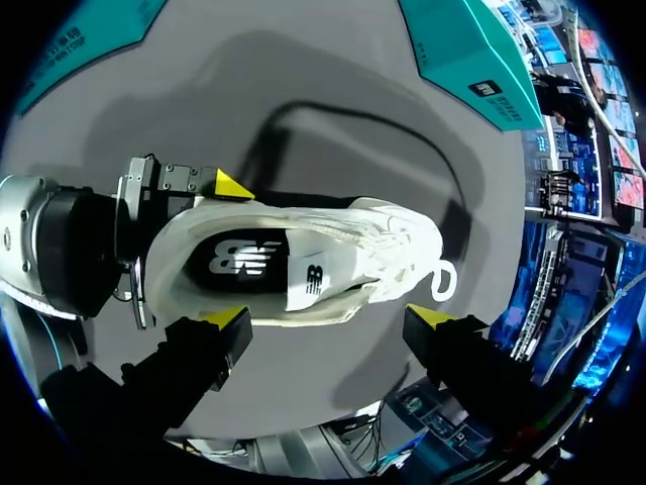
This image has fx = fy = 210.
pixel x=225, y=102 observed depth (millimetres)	167
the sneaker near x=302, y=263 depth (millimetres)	123
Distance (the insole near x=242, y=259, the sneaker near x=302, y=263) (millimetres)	66
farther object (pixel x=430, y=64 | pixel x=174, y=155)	pixel x=430, y=64
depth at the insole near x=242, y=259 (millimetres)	162
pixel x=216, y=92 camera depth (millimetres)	160
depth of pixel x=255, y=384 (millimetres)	223
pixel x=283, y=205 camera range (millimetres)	208
